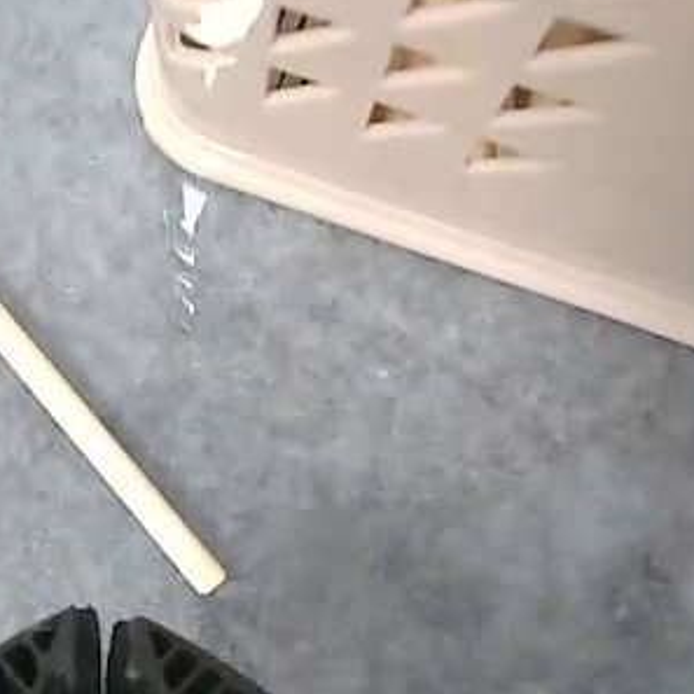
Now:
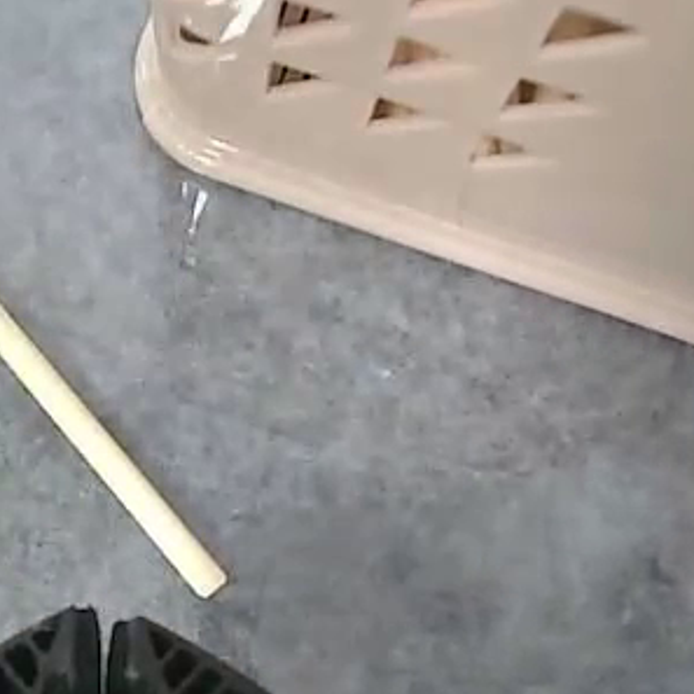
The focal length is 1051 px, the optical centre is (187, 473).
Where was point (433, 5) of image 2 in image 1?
[429, 14]
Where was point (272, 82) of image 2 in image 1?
[270, 87]
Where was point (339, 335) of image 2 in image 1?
[338, 335]
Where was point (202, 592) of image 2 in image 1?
[201, 589]
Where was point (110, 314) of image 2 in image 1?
[112, 314]
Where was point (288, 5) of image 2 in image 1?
[286, 12]
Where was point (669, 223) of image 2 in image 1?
[662, 225]
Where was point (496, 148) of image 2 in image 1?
[492, 152]
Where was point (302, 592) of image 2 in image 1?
[301, 589]
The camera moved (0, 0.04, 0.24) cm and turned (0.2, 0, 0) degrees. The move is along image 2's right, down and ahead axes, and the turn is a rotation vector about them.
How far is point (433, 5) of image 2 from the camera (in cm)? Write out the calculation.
In image 1: (429, 14)
Lens distortion: small
With the camera's turn undone = (429, 14) rotated by (-0.2, 0, 0) degrees = (429, 18)
Disparity in y = 18 - 5 = 13 px
Pixels from centre = 18 - 473 = -455 px
Depth = (focal length * move down - pixels from centre * move ahead) / disparity = (1051 * 0.04 - (-455) * 0.24) / 13 = (42.04 - (-109.2)) / 13 = 151.24 / 13 = 11.6 cm
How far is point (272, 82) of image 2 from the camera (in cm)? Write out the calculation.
In image 1: (270, 87)
Lens distortion: small
With the camera's turn undone = (270, 87) rotated by (-0.2, 0, 0) degrees = (270, 91)
Disparity in y = 91 - 82 = 9 px, too small to triangulate
Depth: about 15.6 cm
